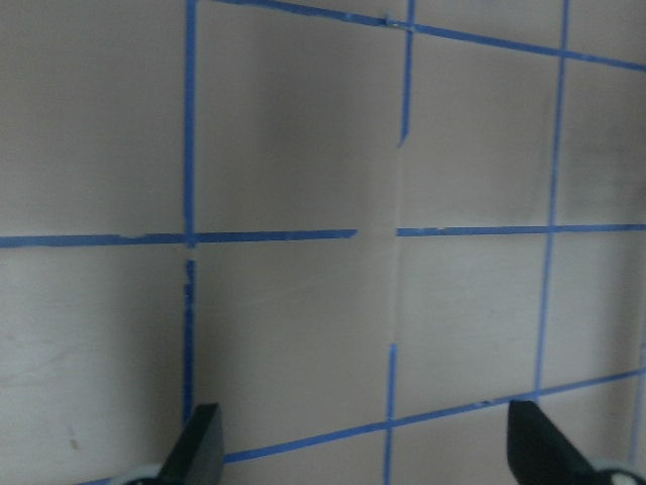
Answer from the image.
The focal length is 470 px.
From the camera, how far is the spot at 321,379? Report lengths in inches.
21.3
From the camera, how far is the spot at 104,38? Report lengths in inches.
16.9
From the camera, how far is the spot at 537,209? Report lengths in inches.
25.5
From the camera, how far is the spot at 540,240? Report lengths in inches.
25.9
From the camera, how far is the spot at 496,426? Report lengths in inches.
25.8
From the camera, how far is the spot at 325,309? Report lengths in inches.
21.1
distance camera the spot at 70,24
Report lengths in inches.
16.4
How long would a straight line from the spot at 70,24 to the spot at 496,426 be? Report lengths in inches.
27.2
